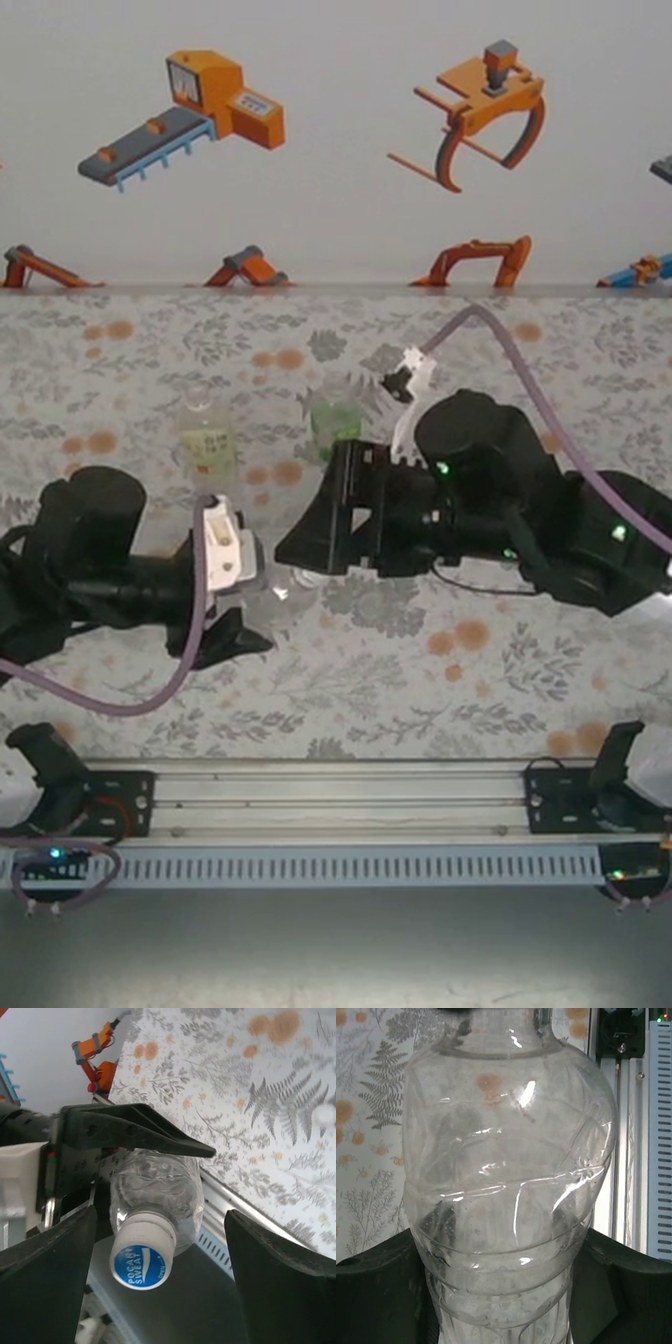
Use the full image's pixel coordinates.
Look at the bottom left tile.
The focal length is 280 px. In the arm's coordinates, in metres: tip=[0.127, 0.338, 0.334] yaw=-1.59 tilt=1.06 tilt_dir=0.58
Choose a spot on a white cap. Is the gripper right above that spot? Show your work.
White cap: at (142, 1258)
Going straight down, the gripper lands at: (160, 1213)
Error right in the image ≈ 0.012 m (measured in the arm's xy plane; from this camera angle, the point appears left of the landing spot)
Error up in the image ≈ -0.016 m
Image right, in the arm's axes = (cos(yaw), sin(yaw)) = (cos(-1.59), sin(-1.59)) = (-0.019, -1.000)
Image up, in the arm's axes = (-sin(yaw), cos(yaw)) = (1.000, -0.019)
Move = error right * image right + error up * image up = 0.012 * (-0.019, -1.000) + (-0.016) * (1.000, -0.019) = (-0.016, -0.012) m
Goal = tip + move = (0.127, 0.338) + (-0.016, -0.012) = (0.111, 0.326) m
Distance to move = sqrt((-0.016)^2 + (-0.012)^2) = 0.02000 m
Lined up (within 0.02 m)? 0.02000 >= 0.02, so no
